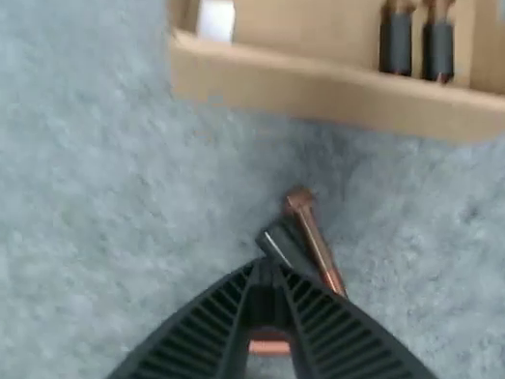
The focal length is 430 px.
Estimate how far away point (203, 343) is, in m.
0.09
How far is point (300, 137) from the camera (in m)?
0.25
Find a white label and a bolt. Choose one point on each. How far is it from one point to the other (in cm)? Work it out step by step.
White label: at (215, 17), depth ≈ 23.8 cm
Bolt: at (312, 240), depth ≈ 23.4 cm
Difference in the image plane ≈ 13.1 cm
Depth difference = 23.8 - 23.4 = 0.4 cm
Total distance = √(difference in the image plane² + depth difference²) = √(13.1² + 0.4²) = 13.1 cm
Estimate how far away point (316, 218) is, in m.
0.25
